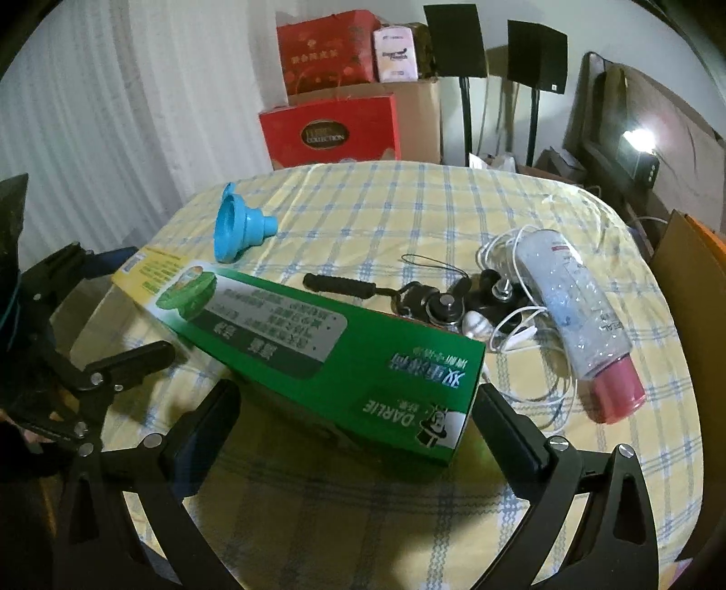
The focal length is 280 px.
Prompt: Quick one: depth of the spot at <525, 455>? Report lengths in mm.
Response: 65 millimeters

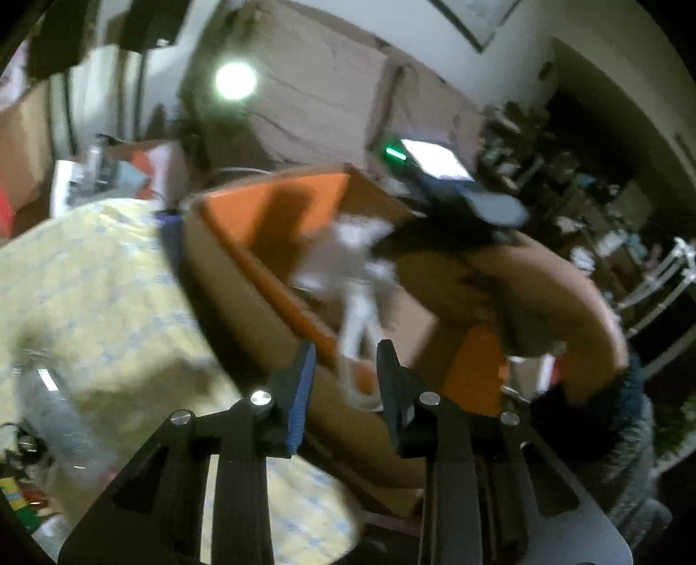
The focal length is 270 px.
Prompt: Quick one: depth of the spot at <192, 274>? Report lengths in mm.
Response: 248 millimeters

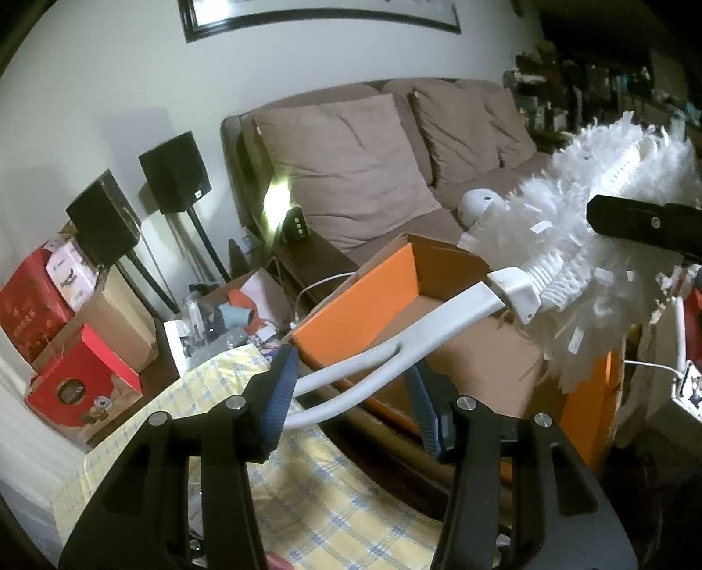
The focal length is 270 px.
Prompt: Quick one: depth of the spot at <422, 133>? Report lengths in mm.
Response: 1012 millimeters

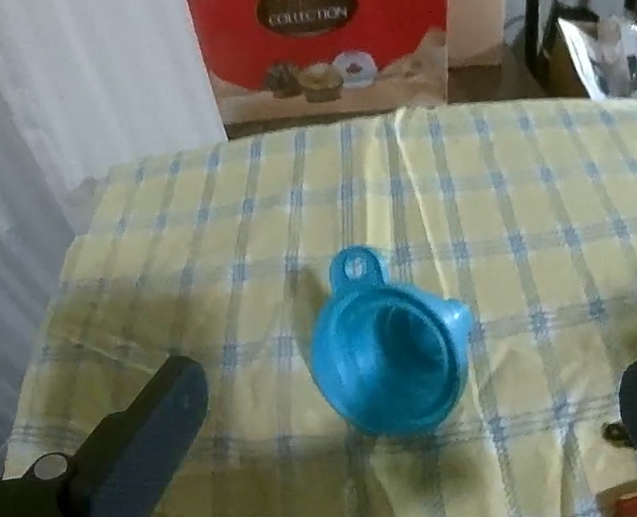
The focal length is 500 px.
Prompt: Quick one: depth of the spot at <590, 236>? Report lengths in mm.
Response: 226 millimeters

